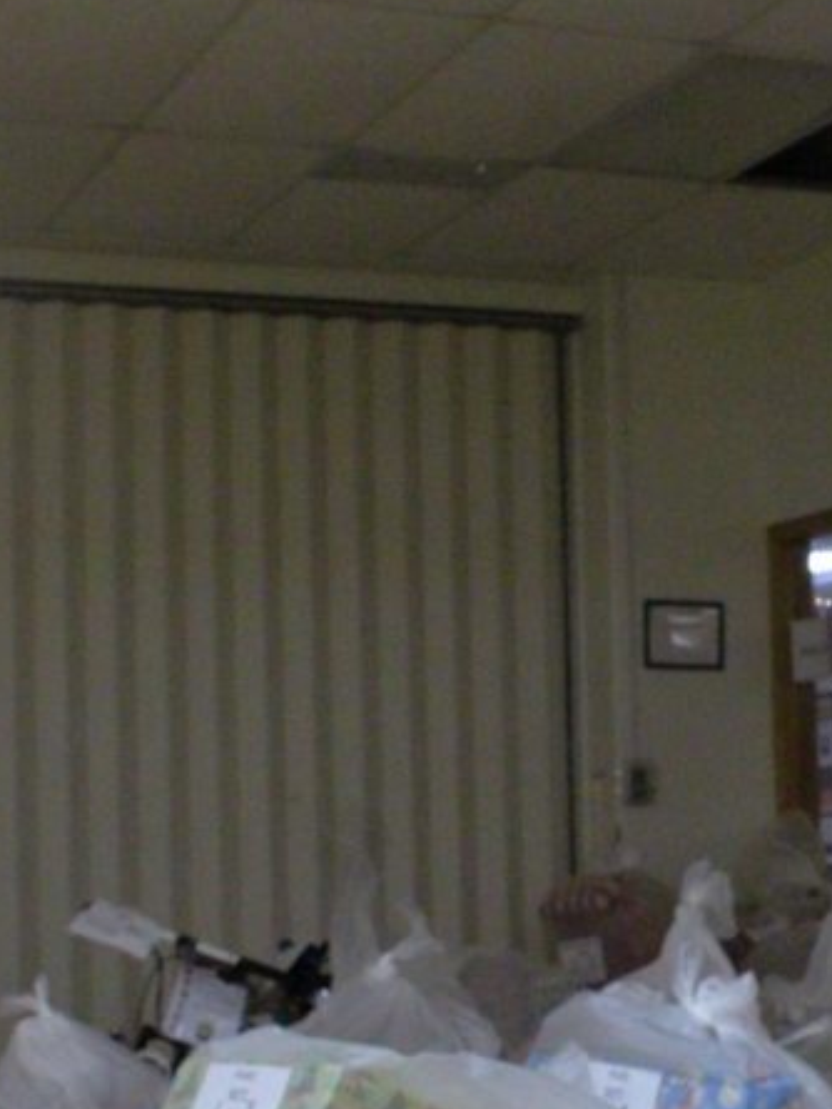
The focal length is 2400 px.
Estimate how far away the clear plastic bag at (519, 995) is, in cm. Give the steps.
Edges: (459, 979), (596, 979)
Real size ≈ 32.2 cm
Apparent size = 596 - 459 = 137 px
Distance = focal length · real size / apparent size = 2400 · 32.2 / 137 = 564.1 cm
